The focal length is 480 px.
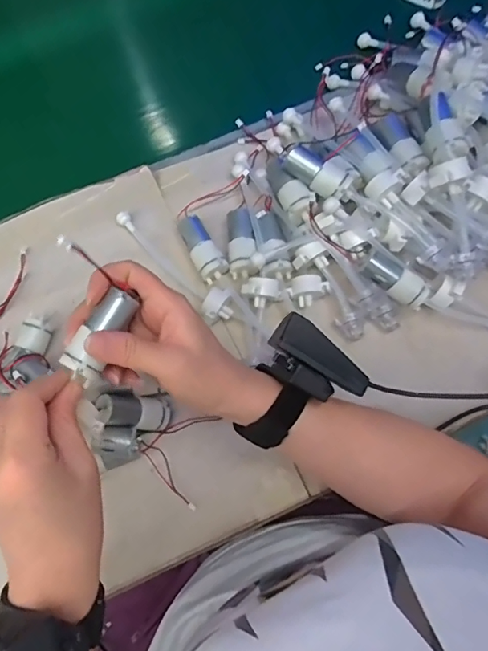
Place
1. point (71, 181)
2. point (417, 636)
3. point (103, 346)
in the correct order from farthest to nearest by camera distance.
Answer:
1. point (71, 181)
2. point (103, 346)
3. point (417, 636)

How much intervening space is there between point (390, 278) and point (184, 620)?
0.338 m

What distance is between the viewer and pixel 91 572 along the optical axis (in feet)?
0.833

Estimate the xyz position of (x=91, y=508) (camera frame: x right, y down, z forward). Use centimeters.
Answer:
(-8.4, 10.0, 25.6)

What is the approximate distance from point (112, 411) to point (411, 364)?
0.267 meters

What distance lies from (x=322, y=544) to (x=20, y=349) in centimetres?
30.8

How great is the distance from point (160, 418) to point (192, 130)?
28.24 inches

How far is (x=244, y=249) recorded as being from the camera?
0.437 m

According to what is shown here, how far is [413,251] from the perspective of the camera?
45.3 cm

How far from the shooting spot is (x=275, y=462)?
0.398 metres

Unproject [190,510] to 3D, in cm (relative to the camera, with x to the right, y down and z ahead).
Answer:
(-4.5, 15.3, 39.1)

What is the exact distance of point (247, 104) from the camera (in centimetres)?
87.1

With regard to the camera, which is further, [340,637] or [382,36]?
[382,36]

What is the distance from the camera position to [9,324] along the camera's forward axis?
424mm

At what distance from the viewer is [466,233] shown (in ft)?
1.395

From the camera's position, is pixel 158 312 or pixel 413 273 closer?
pixel 158 312

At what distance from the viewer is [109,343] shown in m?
0.284

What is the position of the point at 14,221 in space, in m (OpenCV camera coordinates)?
(-0.220, -0.099, 0.445)

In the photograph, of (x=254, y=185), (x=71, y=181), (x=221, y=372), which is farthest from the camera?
(x=71, y=181)

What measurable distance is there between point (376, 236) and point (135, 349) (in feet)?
0.799

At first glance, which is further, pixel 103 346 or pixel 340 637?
pixel 103 346

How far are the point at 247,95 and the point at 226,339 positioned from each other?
1.928 ft

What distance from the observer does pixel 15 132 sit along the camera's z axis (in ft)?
2.973
